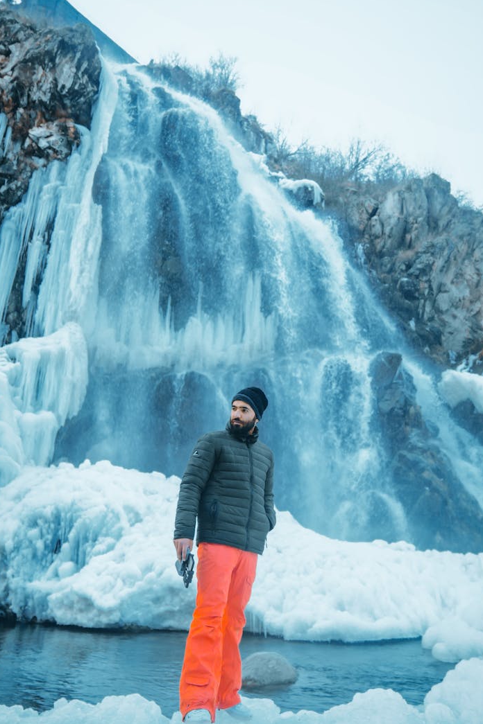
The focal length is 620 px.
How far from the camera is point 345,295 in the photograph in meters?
16.3

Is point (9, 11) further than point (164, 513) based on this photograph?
Yes

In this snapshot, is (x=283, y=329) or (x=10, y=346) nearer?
(x=10, y=346)

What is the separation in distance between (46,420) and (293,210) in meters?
10.3

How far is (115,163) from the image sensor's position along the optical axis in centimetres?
1502

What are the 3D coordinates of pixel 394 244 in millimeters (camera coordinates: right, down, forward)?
(4668, -3579, 19005)

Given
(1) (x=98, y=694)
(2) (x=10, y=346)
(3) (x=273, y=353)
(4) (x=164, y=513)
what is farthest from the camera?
(3) (x=273, y=353)

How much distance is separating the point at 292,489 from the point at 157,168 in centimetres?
856

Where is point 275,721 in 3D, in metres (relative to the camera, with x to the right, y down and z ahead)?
(0.17, 1.86, 3.26)

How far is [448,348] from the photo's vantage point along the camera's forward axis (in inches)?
697

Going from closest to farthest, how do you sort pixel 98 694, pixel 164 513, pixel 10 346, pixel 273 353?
pixel 98 694, pixel 164 513, pixel 10 346, pixel 273 353

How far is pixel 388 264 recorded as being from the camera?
18781 millimetres

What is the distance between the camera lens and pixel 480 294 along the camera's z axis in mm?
18359

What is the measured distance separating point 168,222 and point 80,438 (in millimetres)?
5713

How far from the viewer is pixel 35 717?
10.4 feet

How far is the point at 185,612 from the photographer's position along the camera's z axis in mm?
6840

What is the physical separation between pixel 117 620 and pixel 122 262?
30.2 ft

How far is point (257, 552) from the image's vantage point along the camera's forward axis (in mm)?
3353

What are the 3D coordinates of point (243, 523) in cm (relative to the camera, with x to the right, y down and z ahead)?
(1, 84, 326)

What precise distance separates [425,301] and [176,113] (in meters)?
8.76

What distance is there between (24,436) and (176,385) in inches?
191

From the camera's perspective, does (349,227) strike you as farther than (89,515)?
Yes

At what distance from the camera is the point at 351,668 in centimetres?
545
